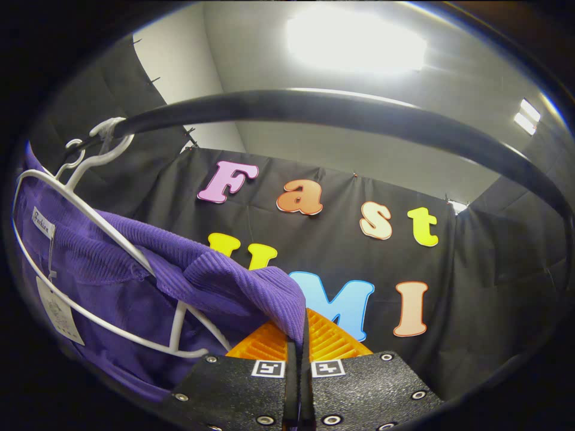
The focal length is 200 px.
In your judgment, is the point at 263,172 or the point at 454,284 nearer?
the point at 454,284

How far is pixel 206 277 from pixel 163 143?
4.181 ft

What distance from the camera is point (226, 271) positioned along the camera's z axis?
0.360 feet

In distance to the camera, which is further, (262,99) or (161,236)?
(161,236)

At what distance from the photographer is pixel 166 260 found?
0.393 feet

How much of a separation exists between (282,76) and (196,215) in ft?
5.597

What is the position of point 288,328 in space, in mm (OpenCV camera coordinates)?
(0, 78, 98)

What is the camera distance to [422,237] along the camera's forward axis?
79.8 centimetres

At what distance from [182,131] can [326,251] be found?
130.8cm

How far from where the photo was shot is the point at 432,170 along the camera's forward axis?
1.994 meters

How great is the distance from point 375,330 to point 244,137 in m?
2.892

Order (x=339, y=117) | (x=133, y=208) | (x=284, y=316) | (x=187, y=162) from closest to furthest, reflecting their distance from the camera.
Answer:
(x=339, y=117), (x=284, y=316), (x=133, y=208), (x=187, y=162)

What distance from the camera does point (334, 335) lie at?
9.1cm

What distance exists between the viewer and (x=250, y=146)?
2736 mm

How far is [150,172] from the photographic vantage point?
90.5 centimetres

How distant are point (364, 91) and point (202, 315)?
78.66 inches

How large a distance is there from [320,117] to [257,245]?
0.765 meters

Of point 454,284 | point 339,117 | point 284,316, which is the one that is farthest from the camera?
point 454,284

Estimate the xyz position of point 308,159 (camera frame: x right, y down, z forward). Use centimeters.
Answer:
(30.3, -92.8, 267.8)

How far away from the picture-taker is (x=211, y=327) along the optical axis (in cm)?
12.0

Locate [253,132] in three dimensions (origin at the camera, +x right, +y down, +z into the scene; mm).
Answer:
(-487, -1319, 2437)

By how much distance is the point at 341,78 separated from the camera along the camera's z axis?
127.0 centimetres

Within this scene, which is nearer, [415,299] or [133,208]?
[415,299]
